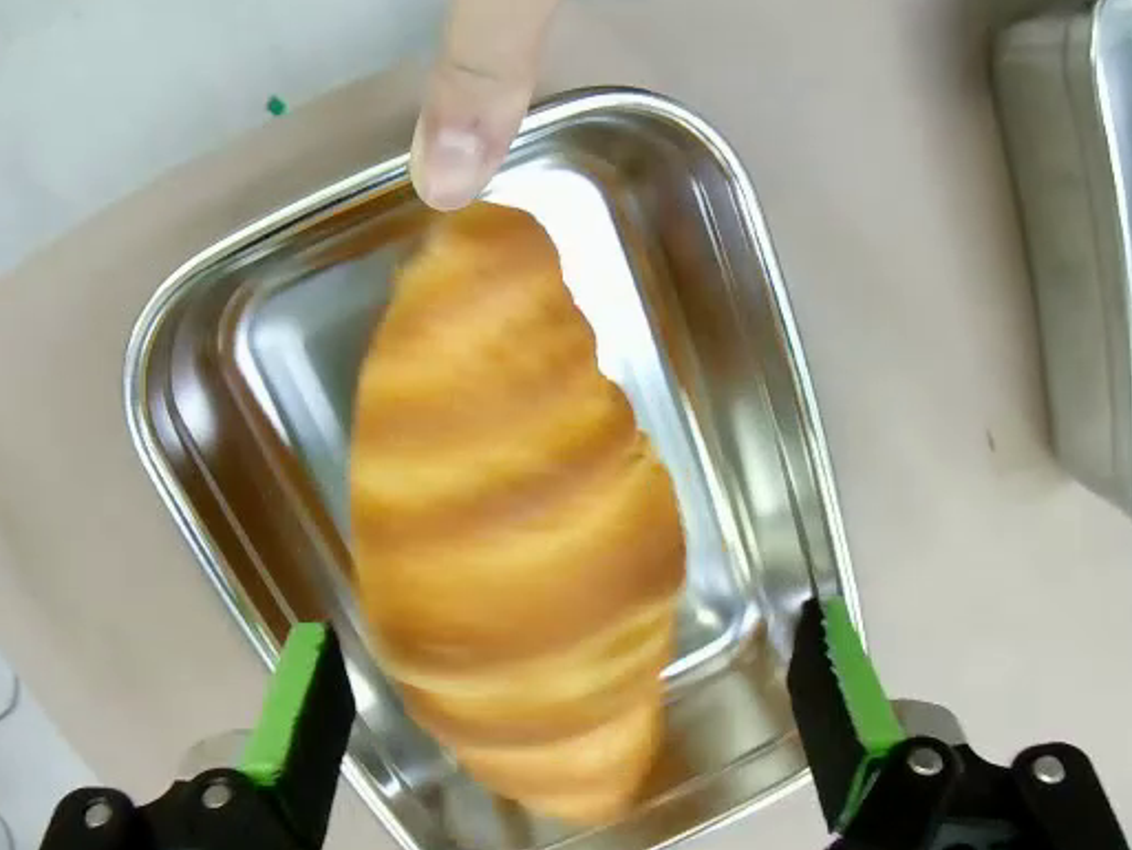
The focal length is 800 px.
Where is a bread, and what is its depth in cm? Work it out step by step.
Location: (517, 526)
Edge pixels: (354, 513), (676, 513)
Span in pixels = 676 - 354 = 322 px
Physical span ~ 6.5 cm
Distance = focal length * physical span / span in pixels = 800 * 6.5 / 322 = 16.1 cm
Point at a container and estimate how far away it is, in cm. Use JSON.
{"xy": [248, 349], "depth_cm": 18.6}
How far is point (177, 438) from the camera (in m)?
0.151
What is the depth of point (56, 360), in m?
0.185
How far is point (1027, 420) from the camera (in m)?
0.242
